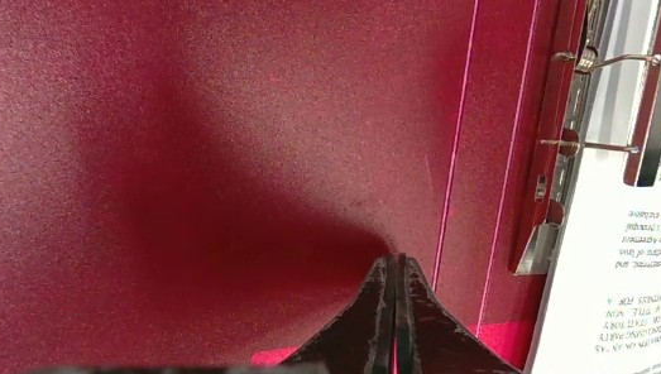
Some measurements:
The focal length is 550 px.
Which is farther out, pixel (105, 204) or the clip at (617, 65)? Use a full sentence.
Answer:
Comparing the clip at (617, 65) and pixel (105, 204), the more distant object is the clip at (617, 65).
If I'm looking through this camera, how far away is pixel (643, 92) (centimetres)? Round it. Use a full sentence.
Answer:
Seen from the camera, pixel (643, 92) lies at a depth of 14 centimetres.
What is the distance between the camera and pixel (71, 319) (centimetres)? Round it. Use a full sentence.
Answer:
Pixel (71, 319) sits 13 centimetres from the camera.
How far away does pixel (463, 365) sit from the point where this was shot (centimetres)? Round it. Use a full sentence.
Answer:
In this image, the depth of pixel (463, 365) is roughly 8 centimetres.
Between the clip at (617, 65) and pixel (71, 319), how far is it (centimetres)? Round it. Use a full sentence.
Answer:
Measured in 3D, the distance from pixel (71, 319) to the clip at (617, 65) is 15 centimetres.
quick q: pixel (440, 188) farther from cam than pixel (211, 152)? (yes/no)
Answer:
yes
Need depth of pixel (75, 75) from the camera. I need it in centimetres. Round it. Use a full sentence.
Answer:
The distance from the camera to pixel (75, 75) comes out to 12 centimetres.
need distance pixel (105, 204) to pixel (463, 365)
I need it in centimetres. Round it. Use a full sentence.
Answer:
The distance of pixel (105, 204) from pixel (463, 365) is about 8 centimetres.
